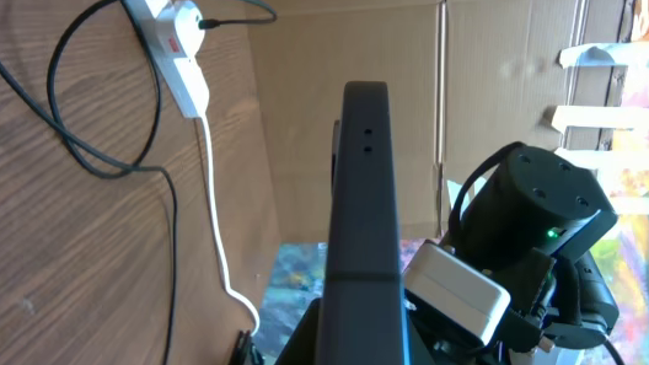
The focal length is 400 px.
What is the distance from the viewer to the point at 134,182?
1.429ft

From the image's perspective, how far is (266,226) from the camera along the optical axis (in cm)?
96.5

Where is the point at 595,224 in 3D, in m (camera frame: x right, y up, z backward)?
(0.159, -0.024, -0.227)

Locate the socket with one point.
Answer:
(184, 59)

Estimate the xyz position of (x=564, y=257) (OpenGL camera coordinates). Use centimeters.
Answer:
(15.4, -4.8, -25.0)

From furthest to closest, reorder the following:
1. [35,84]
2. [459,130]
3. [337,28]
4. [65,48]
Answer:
[459,130]
[337,28]
[65,48]
[35,84]

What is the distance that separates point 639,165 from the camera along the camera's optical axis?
0.998 meters

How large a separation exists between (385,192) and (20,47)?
1.093 ft

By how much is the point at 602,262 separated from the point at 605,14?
2.246ft

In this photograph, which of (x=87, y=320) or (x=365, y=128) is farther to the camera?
(x=87, y=320)

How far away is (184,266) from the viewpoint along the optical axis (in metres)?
0.537

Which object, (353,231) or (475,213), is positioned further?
(475,213)

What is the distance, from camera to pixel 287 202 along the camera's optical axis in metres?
1.085

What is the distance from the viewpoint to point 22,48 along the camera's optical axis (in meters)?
0.301

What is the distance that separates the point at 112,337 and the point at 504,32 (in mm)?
936

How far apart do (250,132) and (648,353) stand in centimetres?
141.4

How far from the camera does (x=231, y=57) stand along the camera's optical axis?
30.88 inches

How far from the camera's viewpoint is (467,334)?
155mm
